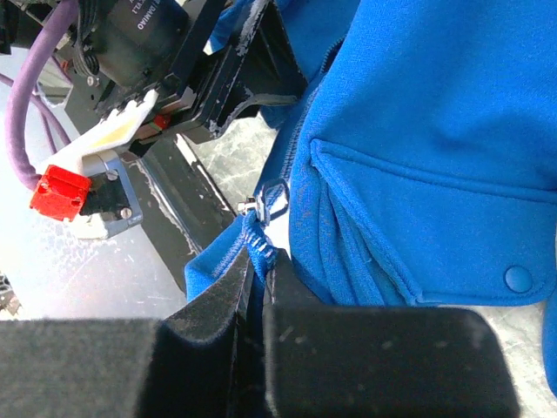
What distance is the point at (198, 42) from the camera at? I'd estimate 194 mm.
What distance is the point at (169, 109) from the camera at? I'd estimate 191 mm.
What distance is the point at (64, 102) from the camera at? I'd estimate 460 mm.
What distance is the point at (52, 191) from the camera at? I'd estimate 158 mm.
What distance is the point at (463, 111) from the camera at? I'd estimate 183 mm.
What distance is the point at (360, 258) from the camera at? I'd estimate 147 mm.
